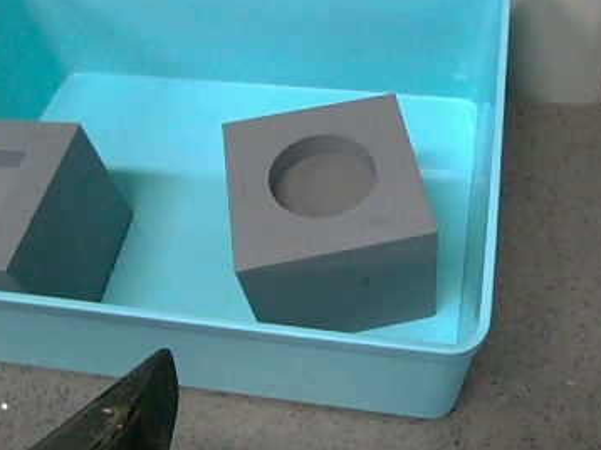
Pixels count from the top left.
> my fingertips and the square-recess cube seen at (7, 205), less than 10 centimetres apart? Return a boolean.
false
> Should you shift left or right to be lined up with the box seen at (150, 46)?
left
> Along the line the hand is pointing, how far ahead of the fingertips does the box seen at (150, 46) lie in centimetres?
37.6 centimetres
